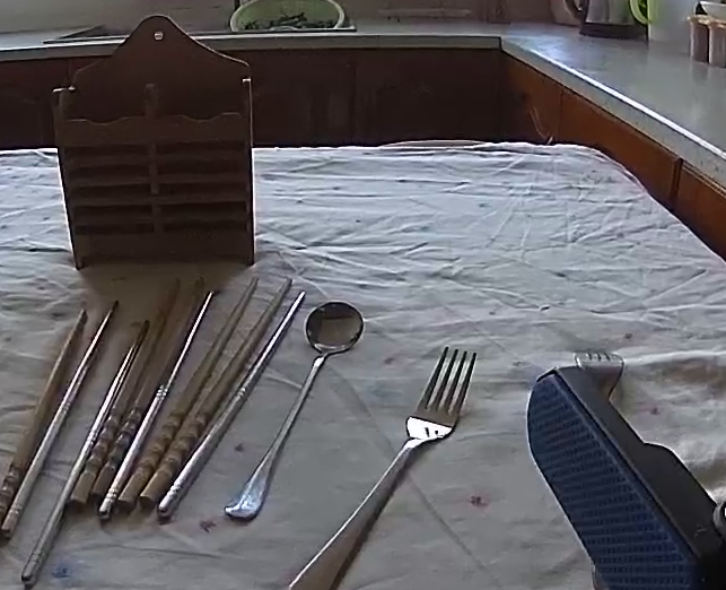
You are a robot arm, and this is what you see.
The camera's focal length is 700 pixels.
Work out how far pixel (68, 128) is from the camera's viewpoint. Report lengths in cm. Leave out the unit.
45.7
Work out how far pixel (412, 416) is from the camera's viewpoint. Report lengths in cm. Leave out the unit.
35.7
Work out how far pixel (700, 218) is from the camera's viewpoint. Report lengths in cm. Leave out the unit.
67.6
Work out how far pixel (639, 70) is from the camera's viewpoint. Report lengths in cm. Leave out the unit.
107.8
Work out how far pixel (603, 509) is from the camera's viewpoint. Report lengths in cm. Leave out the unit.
9.5
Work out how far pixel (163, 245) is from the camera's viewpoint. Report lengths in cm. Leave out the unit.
51.1
